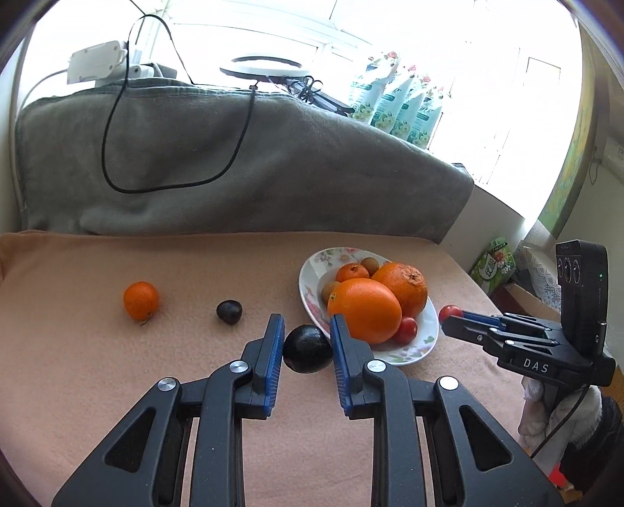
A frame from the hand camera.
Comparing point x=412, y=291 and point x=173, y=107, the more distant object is point x=412, y=291.
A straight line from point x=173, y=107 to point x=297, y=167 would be 16.2 cm long.
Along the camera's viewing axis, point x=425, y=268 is 41.1 cm out.
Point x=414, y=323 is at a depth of 23.8 cm.
